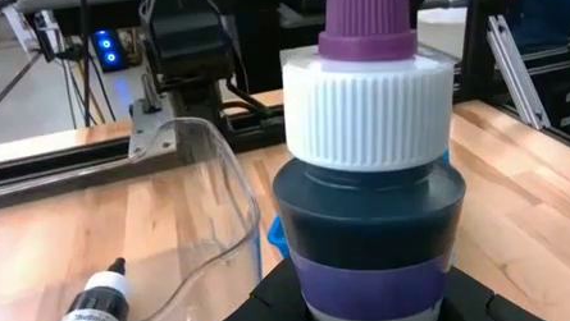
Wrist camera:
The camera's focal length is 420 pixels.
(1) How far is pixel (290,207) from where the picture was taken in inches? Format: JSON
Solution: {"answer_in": 2.5}
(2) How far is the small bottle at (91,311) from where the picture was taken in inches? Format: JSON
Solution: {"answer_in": 9.9}
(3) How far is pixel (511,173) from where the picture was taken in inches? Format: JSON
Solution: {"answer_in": 15.1}
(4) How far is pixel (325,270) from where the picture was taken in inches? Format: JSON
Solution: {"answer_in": 2.5}
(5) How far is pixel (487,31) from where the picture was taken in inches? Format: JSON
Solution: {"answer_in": 19.6}
